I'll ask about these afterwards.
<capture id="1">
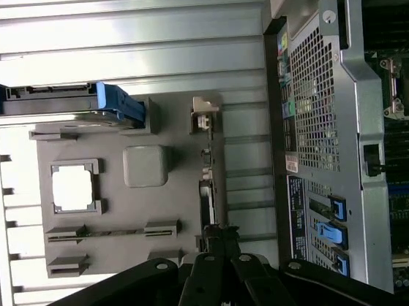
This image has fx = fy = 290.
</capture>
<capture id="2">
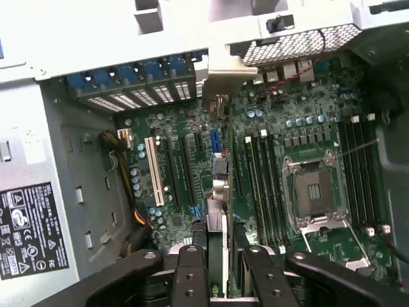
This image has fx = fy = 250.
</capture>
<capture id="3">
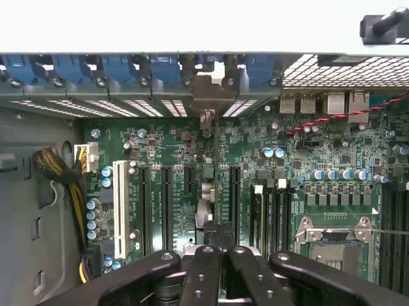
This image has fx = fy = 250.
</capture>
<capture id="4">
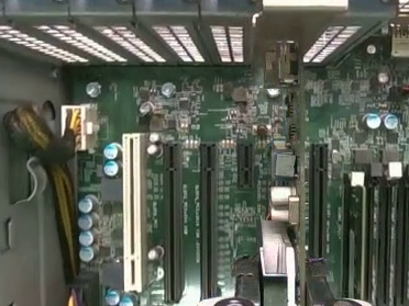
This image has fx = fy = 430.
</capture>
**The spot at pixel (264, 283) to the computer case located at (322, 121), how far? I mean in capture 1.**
6.7 inches.

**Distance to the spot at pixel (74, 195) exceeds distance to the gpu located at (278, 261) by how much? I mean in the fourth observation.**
4.3 inches.

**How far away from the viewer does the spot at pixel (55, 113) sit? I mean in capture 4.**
9.6 inches.

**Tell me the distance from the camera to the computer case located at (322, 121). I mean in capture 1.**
8.8 inches.

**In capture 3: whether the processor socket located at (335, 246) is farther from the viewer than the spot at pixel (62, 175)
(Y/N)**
Y.

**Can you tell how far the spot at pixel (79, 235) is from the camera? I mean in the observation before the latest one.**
8.8 inches.

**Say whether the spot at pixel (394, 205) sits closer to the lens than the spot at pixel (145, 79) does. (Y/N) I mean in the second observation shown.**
N.

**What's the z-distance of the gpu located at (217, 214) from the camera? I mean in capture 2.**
5.7 inches.

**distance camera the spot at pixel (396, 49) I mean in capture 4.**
8.5 inches.

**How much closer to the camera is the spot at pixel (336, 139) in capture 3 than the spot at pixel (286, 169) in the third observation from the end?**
3.7 inches.

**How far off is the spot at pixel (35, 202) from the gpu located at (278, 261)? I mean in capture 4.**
5.3 inches.

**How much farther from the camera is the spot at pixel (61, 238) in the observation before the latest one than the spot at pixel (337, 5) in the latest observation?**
3.5 inches.

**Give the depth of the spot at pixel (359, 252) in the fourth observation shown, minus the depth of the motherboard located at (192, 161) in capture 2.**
-3.4 inches.

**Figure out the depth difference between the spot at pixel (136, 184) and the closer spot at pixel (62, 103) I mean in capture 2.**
4.7 inches.

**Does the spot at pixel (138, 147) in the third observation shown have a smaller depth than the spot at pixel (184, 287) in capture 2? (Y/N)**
N.

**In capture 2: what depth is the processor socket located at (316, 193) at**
12.8 inches.

